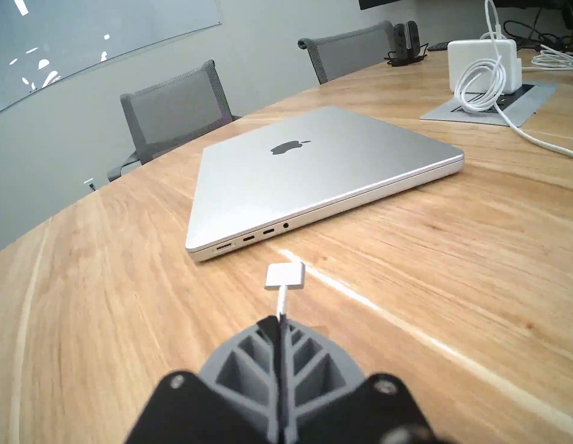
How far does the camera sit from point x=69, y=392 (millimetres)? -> 136 millimetres
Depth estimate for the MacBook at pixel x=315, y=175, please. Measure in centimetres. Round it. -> 25 centimetres
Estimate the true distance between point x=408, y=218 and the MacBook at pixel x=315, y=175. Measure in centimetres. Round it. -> 9 centimetres
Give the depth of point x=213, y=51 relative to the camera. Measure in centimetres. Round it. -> 228 centimetres
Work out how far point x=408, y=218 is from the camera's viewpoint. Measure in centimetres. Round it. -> 19 centimetres
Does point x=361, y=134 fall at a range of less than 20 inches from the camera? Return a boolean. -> true
